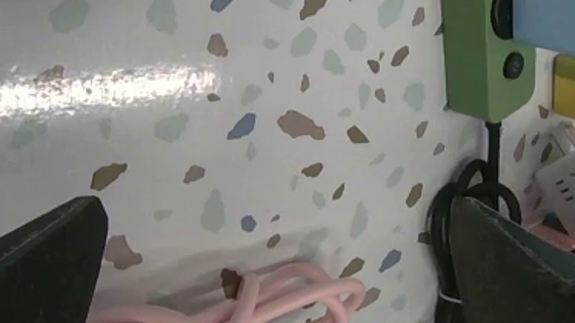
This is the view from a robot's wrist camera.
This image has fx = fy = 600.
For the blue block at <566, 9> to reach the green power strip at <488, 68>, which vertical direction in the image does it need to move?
down
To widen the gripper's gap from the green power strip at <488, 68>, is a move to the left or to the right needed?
left
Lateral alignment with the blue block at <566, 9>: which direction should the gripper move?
right
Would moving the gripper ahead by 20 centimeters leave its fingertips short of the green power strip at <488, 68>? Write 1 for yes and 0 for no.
0
